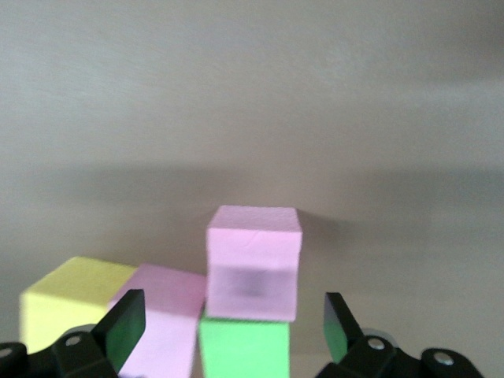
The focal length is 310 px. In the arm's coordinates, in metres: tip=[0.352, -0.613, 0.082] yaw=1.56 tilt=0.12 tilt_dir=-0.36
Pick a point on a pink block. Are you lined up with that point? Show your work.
Pink block: at (253, 242)
Spot straight below the gripper: (240, 281)
Error right in the image ~ 0.009 m
Error up in the image ~ 0.027 m
Image right, in the arm's axes = (cos(yaw), sin(yaw)) = (cos(1.56), sin(1.56)) = (0.011, 1.000)
Image up, in the arm's axes = (-sin(yaw), cos(yaw)) = (-1.000, 0.011)
Move = error right * image right + error up * image up = 0.009 * (0.011, 1.000) + 0.027 * (-1.000, 0.011) = (-0.027, 0.009) m
Target = tip + move = (0.352, -0.613) + (-0.027, 0.009) = (0.325, -0.604) m
Distance to move = sqrt((-0.027)**2 + 0.009**2) = 0.028 m
Lined up (within 0.02 m)? 0.028 >= 0.02, so no
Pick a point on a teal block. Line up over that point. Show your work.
Teal block: at (239, 348)
Spot straight below the gripper: (240, 281)
Error right in the image ~ -0.002 m
Error up in the image ~ -0.050 m
Image right, in the arm's axes = (cos(yaw), sin(yaw)) = (cos(1.56), sin(1.56)) = (0.011, 1.000)
Image up, in the arm's axes = (-sin(yaw), cos(yaw)) = (-1.000, 0.011)
Move = error right * image right + error up * image up = -0.002 * (0.011, 1.000) + (-0.050) * (-1.000, 0.011) = (0.050, -0.003) m
Target = tip + move = (0.352, -0.613) + (0.050, -0.003) = (0.402, -0.616) m
Distance to move = sqrt(0.050**2 + (-0.003)**2) = 0.050 m
Lined up to begin with (within 0.02 m)? 0.050 >= 0.02, so no
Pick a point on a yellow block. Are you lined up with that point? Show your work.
Yellow block: at (71, 298)
Spot straight below the gripper: (240, 281)
Error right in the image ~ -0.118 m
Error up in the image ~ -0.017 m
Image right, in the arm's axes = (cos(yaw), sin(yaw)) = (cos(1.56), sin(1.56)) = (0.011, 1.000)
Image up, in the arm's axes = (-sin(yaw), cos(yaw)) = (-1.000, 0.011)
Move = error right * image right + error up * image up = -0.118 * (0.011, 1.000) + (-0.017) * (-1.000, 0.011) = (0.016, -0.118) m
Target = tip + move = (0.352, -0.613) + (0.016, -0.118) = (0.368, -0.731) m
Distance to move = sqrt(0.016**2 + (-0.118)**2) = 0.119 m
Lined up (within 0.02 m)? 0.119 >= 0.02, so no
